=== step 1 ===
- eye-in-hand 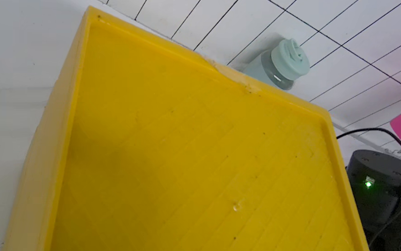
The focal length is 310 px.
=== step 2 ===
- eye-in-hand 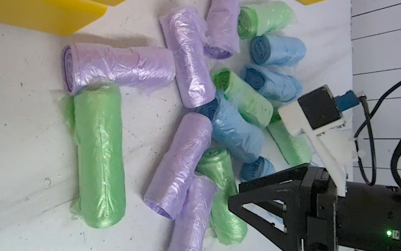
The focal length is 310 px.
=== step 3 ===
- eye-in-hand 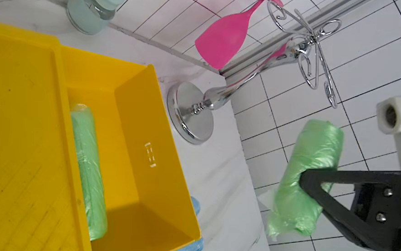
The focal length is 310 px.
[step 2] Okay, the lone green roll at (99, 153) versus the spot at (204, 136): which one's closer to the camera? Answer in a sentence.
The lone green roll at (99, 153) sits closer.

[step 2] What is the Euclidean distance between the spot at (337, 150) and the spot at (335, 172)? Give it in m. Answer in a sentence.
My estimate is 0.019 m.

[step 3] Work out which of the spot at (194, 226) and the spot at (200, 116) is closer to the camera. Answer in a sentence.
The spot at (194, 226) sits closer.

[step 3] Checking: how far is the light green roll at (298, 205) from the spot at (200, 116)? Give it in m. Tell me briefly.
roughly 0.469 m

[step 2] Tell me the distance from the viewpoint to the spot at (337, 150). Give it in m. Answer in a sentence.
I'd estimate 0.317 m.

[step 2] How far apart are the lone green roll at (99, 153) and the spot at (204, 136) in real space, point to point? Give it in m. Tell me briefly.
Around 0.130 m.

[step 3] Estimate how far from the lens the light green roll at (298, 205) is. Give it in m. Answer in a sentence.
It's roughly 0.316 m from the lens.

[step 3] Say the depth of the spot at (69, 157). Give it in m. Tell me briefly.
Close to 0.203 m.

